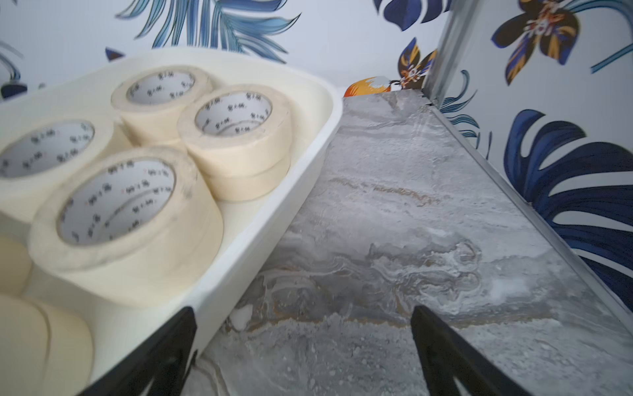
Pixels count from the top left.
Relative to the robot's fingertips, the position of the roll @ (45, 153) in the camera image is higher.
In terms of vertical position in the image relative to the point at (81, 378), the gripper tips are further up.
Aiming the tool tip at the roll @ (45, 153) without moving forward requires 221 millimeters left and 33 millimeters up.
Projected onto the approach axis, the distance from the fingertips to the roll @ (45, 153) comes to 116 millimeters.
